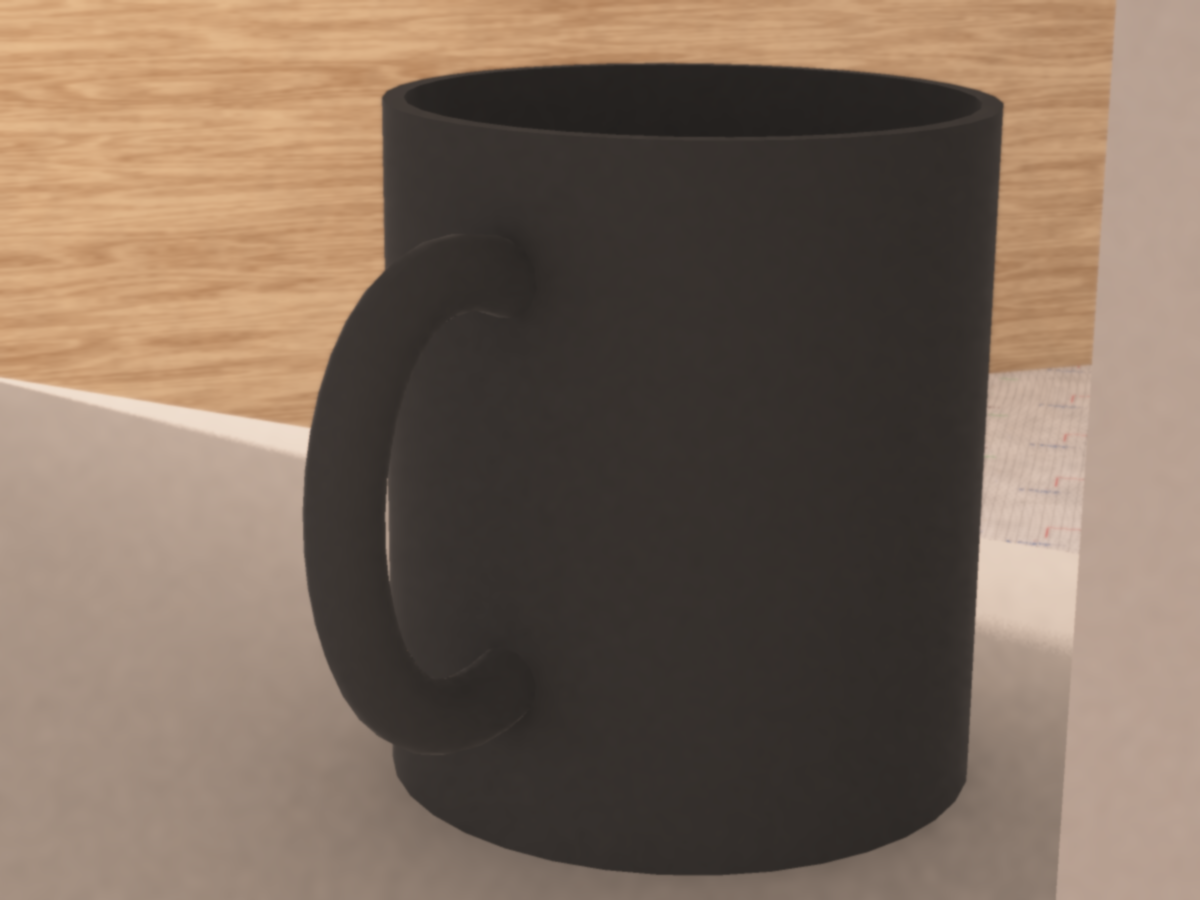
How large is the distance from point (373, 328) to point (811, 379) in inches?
2.28

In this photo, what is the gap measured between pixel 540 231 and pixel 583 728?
0.219ft

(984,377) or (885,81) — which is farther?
(885,81)

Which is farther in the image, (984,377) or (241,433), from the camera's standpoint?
(241,433)

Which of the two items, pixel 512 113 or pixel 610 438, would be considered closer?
pixel 610 438

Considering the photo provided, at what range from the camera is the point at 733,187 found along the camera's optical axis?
0.290 meters

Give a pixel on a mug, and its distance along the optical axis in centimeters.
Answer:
(666, 459), 29.9 centimeters

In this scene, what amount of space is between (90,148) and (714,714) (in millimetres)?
3804

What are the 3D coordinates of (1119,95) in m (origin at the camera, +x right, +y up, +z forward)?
(0.035, 0.024, 0.156)

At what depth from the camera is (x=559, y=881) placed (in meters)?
0.313

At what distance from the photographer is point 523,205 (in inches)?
11.68

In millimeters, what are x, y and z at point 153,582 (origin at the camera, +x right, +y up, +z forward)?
(-82, -24, 430)

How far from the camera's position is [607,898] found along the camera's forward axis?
308 millimetres

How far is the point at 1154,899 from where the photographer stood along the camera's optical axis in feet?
0.552

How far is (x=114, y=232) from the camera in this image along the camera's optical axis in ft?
13.187

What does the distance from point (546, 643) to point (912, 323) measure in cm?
6.4

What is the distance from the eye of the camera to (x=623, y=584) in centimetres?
30.5

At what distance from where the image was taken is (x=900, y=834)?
32.6 cm
